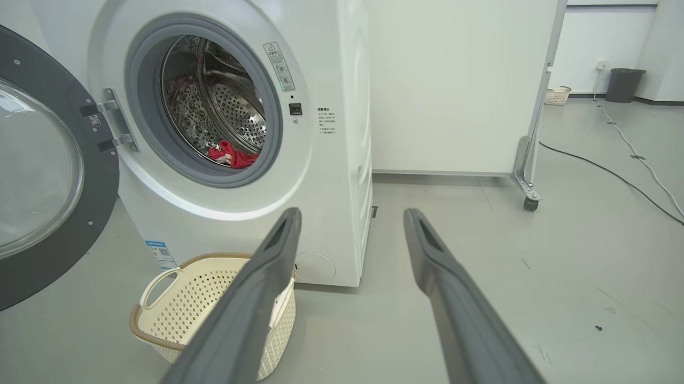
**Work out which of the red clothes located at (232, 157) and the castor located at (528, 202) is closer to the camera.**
the red clothes

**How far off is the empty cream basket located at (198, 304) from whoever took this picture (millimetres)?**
637 millimetres

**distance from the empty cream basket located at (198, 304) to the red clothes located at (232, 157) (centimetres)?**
36.8 centimetres

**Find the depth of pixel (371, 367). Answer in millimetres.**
531 millimetres

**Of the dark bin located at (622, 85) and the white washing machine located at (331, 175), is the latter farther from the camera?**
no

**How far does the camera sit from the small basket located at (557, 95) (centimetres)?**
223.3 centimetres

